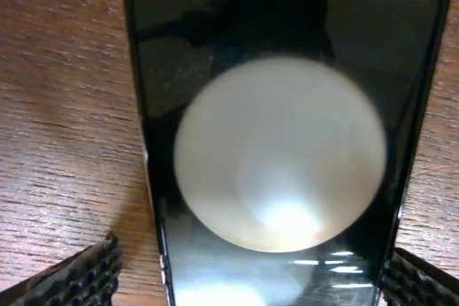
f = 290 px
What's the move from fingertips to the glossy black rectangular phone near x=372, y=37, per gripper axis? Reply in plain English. Along the gripper's own axes, the glossy black rectangular phone is offset from the fingertips by 30 mm right, 68 mm up and 6 mm forward.
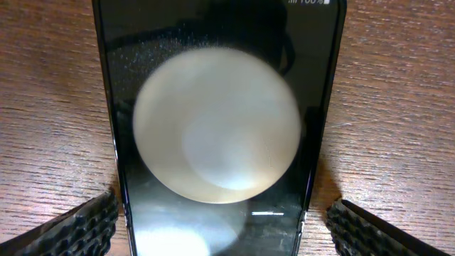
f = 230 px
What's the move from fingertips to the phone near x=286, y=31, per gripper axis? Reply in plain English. Along the gripper's own axes, the phone is offset from the fingertips by 19 mm right, 68 mm up and 7 mm forward.
